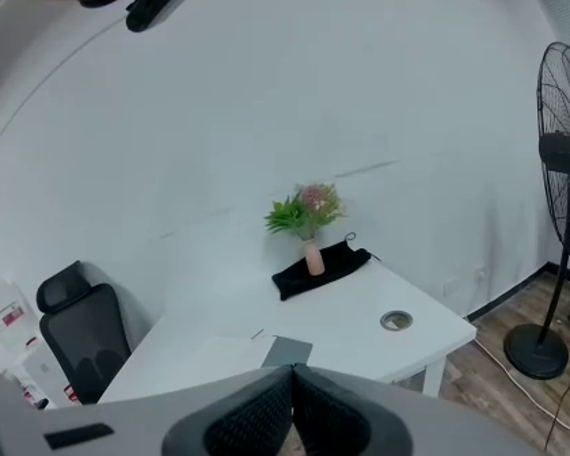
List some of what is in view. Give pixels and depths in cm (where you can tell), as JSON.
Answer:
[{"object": "notebook", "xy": [287, 350], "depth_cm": 37.6}, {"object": "black chair", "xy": [80, 320]}]

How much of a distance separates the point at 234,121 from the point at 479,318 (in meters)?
1.751

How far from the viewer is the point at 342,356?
1.029ft

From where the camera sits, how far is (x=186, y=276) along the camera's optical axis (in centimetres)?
79.1

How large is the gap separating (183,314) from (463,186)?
4.551ft

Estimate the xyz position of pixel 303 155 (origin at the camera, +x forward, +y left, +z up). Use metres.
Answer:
(0.759, -0.066, 0.272)

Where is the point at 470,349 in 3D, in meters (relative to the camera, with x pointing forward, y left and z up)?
(0.768, -1.053, -0.643)

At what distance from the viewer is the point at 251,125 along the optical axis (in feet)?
2.402

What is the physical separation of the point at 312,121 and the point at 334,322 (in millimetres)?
693

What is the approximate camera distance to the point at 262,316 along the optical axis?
538 mm

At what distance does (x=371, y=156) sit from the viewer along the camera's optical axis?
0.773 metres

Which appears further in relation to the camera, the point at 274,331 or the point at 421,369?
the point at 274,331

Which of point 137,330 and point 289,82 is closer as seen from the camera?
point 289,82

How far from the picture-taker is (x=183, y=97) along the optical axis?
0.696 metres

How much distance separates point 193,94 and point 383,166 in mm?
780

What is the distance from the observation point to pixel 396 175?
2.588 ft

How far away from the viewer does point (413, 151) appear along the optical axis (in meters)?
0.778

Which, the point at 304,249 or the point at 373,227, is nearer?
the point at 304,249
